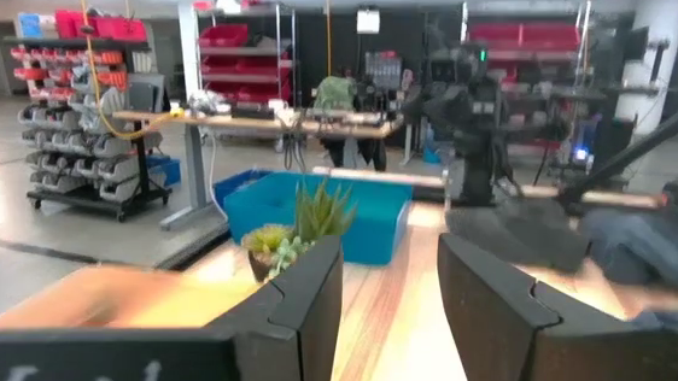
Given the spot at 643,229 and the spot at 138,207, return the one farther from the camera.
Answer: spot at 138,207
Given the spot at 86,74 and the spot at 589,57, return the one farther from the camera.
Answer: spot at 589,57
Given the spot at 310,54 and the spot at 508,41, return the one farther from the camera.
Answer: spot at 310,54
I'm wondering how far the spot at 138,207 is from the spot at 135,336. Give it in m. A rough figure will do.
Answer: 3.4
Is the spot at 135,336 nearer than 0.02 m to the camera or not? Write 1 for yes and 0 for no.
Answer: 0
